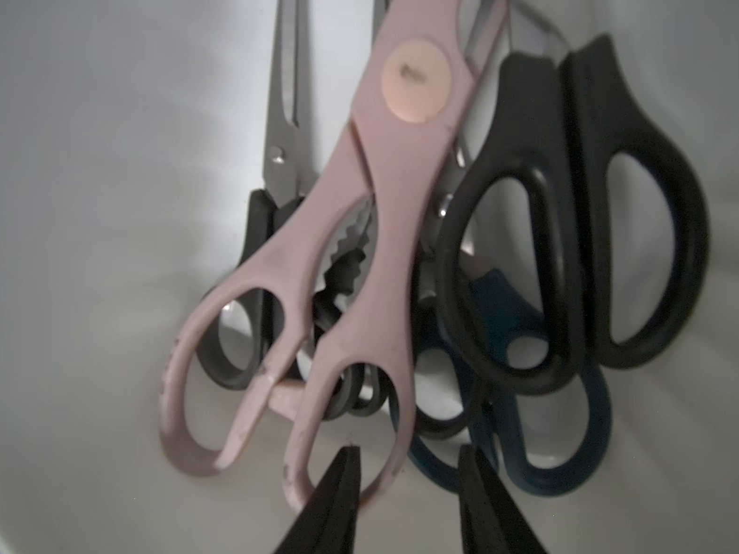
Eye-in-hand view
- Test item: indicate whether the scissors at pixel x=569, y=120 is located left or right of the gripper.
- Going by the photo, right.
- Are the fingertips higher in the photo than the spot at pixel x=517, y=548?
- Yes.
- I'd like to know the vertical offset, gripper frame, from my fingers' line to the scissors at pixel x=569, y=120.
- A correction of 3 inches up.
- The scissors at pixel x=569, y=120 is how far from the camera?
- The camera is 3 inches from the scissors at pixel x=569, y=120.
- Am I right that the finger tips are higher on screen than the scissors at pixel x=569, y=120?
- No.
